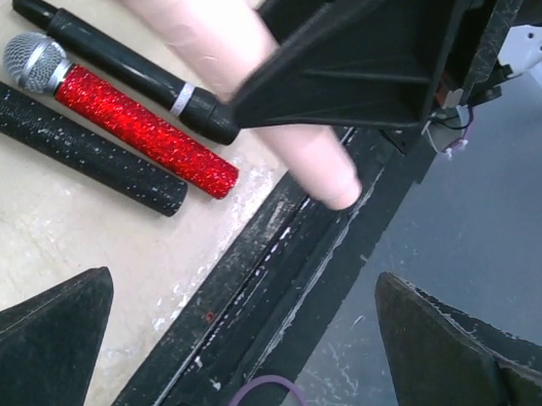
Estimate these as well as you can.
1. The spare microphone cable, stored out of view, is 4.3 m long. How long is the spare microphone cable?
The spare microphone cable is 4.3 m long.
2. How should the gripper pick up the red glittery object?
Grip it gently around the middle of its handle.
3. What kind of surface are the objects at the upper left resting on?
They are resting on a pale, cream-coloured surface with a dark edge.
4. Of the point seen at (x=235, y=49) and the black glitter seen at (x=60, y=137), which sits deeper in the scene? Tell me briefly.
Looks like the black glitter.
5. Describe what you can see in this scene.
Several microphone-like objects lie on a pale surface, including a red glittery one with a silver mesh head and dark ones beside it. A smooth pale pink cylinder is held by a black gripper part near the top. Beyond the dark edge of the surface there is a plain grey area, with some wires at the upper right.
